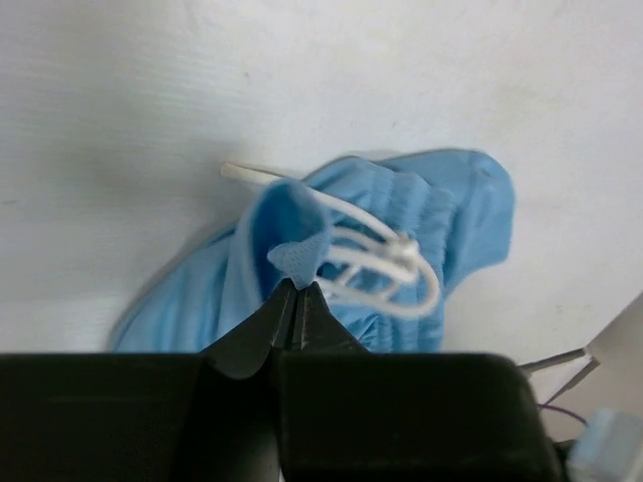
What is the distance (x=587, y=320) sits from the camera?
2.004 feet

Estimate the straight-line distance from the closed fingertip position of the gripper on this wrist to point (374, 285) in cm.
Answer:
12.3

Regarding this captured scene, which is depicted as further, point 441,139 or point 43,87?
point 441,139

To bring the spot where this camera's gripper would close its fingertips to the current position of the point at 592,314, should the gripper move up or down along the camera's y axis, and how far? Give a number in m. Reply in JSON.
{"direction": "down", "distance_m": 0.092}

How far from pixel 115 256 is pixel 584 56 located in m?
0.308

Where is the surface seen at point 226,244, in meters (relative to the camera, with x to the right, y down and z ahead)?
(-0.049, 0.000, 0.223)

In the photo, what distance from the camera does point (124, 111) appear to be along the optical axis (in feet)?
0.544

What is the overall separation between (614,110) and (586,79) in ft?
0.185

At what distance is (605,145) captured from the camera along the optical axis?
32.0 cm

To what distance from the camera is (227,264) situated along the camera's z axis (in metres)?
0.220

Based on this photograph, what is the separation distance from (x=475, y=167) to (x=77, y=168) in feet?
0.768

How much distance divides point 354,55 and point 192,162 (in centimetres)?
9.4

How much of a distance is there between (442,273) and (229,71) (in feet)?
0.728

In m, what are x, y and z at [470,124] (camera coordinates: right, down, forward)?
(0.099, -0.076, 0.247)

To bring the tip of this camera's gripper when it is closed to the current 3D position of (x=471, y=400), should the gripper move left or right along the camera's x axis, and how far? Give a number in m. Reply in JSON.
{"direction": "right", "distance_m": 0.018}

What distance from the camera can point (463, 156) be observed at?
26.0 cm

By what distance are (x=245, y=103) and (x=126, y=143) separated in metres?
0.056

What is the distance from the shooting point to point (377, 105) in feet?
0.697

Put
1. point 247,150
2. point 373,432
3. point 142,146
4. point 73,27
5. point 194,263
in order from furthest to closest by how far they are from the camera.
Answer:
point 194,263 > point 247,150 > point 142,146 > point 73,27 > point 373,432

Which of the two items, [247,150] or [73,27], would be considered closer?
[73,27]

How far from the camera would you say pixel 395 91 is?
0.693 feet

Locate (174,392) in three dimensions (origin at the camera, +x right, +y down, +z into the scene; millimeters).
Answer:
(-12, 12, 33)

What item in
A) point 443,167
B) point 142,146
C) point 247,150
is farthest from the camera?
point 443,167

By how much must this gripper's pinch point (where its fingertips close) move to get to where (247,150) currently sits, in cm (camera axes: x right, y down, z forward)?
(-2.8, -6.5, 5.0)

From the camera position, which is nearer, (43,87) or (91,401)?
(91,401)

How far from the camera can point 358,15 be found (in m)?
0.178

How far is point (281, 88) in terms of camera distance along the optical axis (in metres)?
0.186
